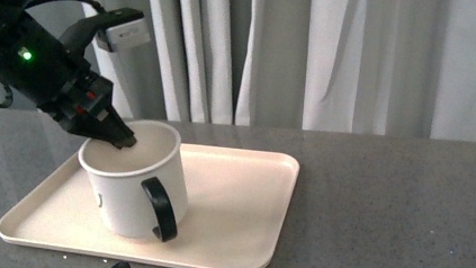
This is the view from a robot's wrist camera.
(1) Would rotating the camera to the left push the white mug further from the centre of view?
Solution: no
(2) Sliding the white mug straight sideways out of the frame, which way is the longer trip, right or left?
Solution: right
